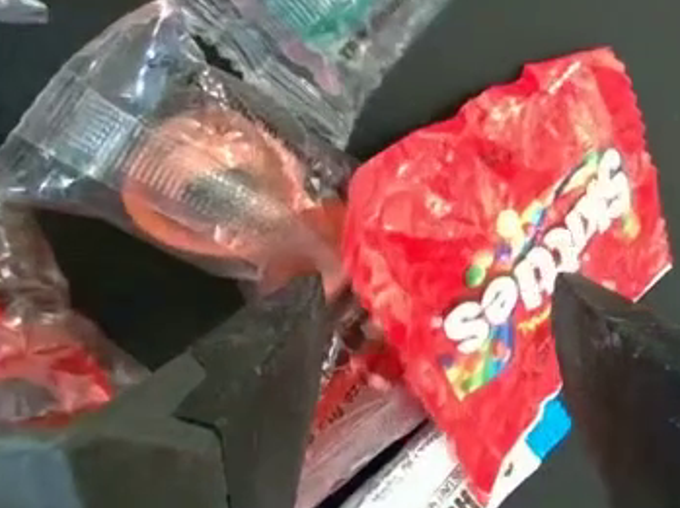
Question: Could you tell me the side and height adjustment to line the gripper up with the white bar at (404,503)?
Answer: 0.7 cm to the left, 4.9 cm down.

